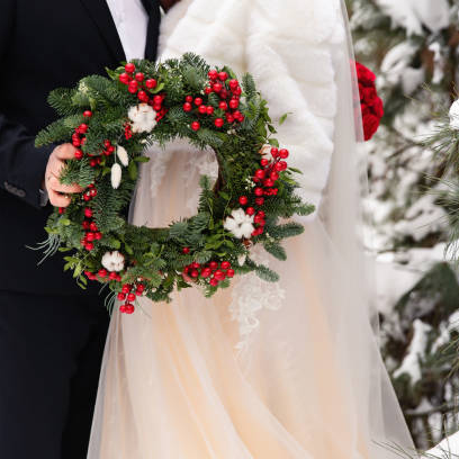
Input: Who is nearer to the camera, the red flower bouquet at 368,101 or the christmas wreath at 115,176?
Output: The christmas wreath.
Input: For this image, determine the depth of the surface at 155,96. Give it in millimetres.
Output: Approximately 1578 millimetres.
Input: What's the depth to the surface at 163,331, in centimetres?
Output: Approximately 181 centimetres.
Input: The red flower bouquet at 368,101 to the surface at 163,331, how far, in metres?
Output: Approximately 0.54 metres.
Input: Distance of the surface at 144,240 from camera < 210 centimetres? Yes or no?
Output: Yes.
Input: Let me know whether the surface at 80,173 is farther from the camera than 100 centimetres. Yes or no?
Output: Yes.
